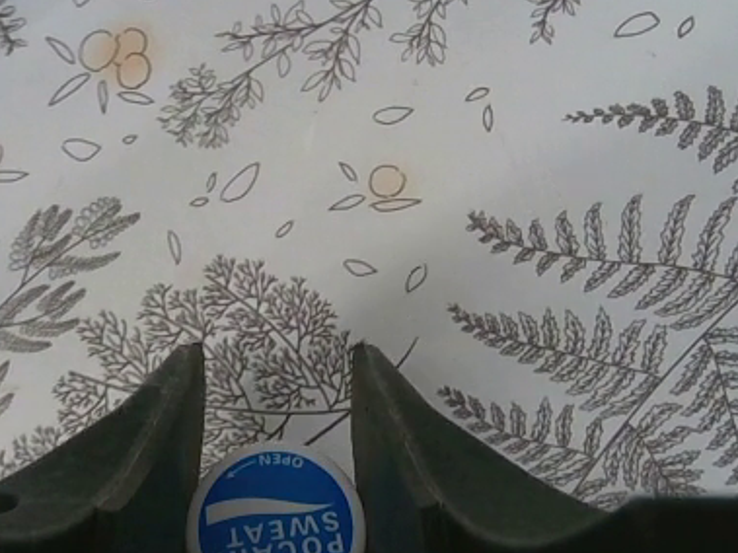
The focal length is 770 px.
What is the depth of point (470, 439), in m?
0.10
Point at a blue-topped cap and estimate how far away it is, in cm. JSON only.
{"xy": [275, 548], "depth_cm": 11.1}
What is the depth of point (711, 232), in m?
0.15
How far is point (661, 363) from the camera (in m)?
0.15
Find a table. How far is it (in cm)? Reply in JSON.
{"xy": [598, 84], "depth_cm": 15.4}
